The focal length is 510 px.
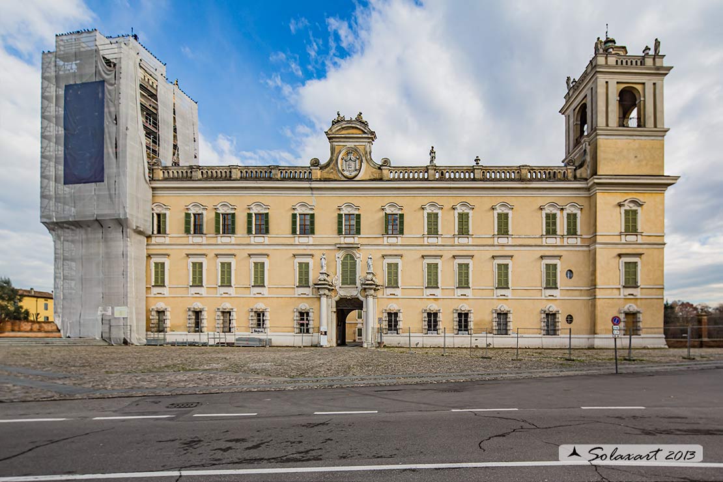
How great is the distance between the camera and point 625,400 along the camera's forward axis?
13.7 meters

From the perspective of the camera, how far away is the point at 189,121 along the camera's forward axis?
5206 cm

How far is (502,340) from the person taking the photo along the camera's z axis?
3575 centimetres

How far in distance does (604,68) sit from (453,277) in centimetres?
1796

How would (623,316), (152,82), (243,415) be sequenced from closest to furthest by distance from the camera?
1. (243,415)
2. (623,316)
3. (152,82)

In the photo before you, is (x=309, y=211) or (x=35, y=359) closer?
(x=35, y=359)

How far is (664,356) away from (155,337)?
32196 mm

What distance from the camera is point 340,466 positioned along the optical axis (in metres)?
7.70

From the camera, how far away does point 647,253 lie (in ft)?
116

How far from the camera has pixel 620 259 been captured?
1383 inches

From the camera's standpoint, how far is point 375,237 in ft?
121

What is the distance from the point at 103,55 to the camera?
37031 millimetres

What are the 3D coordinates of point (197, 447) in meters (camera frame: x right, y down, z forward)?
(-2.81, 3.55, 8.77)

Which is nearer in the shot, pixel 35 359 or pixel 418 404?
pixel 418 404

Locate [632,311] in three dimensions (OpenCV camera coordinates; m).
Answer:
(18.44, 4.77, 34.78)

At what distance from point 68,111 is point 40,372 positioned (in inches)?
971

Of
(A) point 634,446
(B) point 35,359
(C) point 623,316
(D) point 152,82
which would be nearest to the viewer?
(A) point 634,446

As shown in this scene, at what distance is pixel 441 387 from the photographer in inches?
631

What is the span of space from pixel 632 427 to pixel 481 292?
2627 cm

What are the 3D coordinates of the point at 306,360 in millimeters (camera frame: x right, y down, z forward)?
(-2638, 5728, 24469)

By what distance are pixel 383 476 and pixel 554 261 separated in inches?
1265

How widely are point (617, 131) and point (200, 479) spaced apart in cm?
3617

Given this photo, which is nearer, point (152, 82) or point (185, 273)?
point (185, 273)
